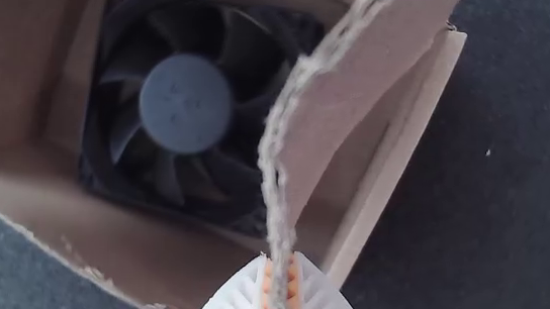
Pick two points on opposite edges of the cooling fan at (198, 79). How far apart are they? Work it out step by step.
Real span ≈ 9.1 cm
Edge pixels: (166, 209), (218, 2)
Apparent span = √((218 − 166)² + (209 − 2)²) = 213 px
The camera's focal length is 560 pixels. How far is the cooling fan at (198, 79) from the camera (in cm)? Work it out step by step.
Distance from the camera = focal length × real span / apparent span = 560 × 9.1 / 213 = 23.9 cm
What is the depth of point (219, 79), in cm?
22.0
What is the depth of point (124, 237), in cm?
22.0
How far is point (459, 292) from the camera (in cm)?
24.6
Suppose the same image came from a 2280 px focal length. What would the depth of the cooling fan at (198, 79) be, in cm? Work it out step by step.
Distance from the camera = focal length × real span / apparent span = 2280 × 9.1 / 213 = 97.4 cm
